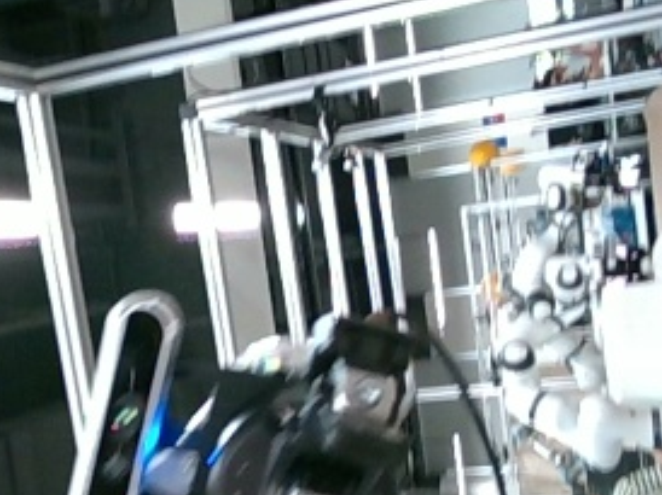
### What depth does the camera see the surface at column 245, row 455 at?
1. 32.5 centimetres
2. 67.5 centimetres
1

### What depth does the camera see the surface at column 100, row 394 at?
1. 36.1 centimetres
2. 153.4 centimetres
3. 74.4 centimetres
1

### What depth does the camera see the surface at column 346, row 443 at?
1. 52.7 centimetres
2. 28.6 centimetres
2

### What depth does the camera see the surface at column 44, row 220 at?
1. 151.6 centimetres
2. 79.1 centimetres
1

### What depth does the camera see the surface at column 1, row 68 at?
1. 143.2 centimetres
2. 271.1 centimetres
1

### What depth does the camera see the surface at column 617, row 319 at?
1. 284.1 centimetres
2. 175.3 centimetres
1

